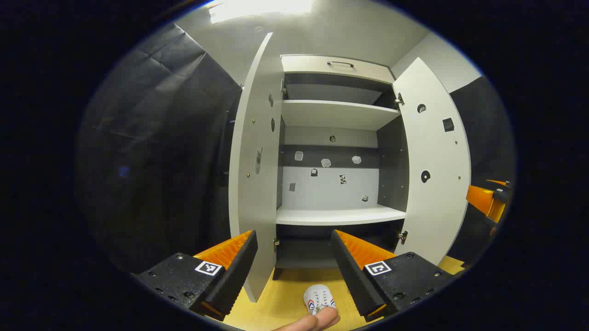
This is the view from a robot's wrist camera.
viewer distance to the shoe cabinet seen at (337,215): 19.5 in
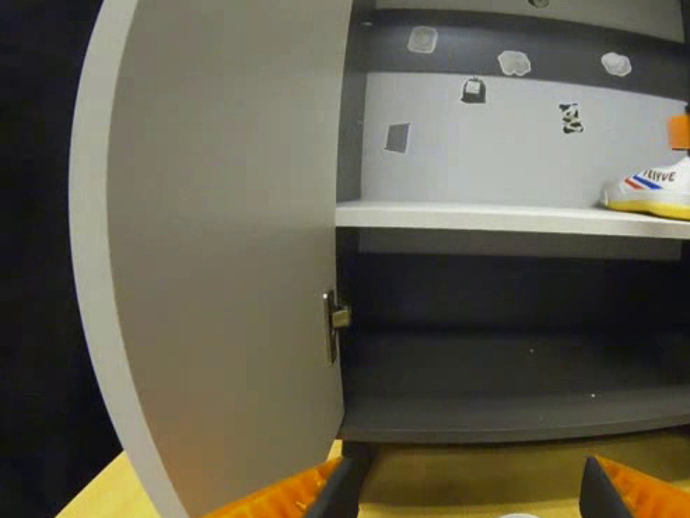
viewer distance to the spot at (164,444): 4.8 in
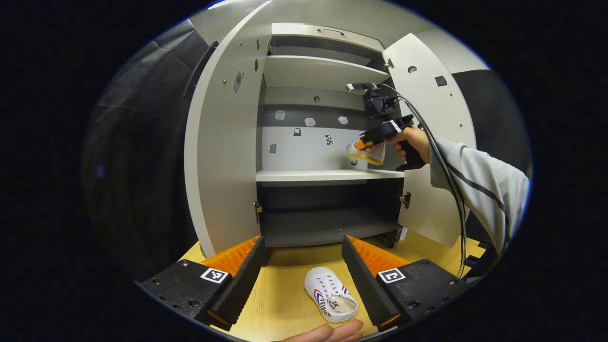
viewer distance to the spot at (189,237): 23.7 in
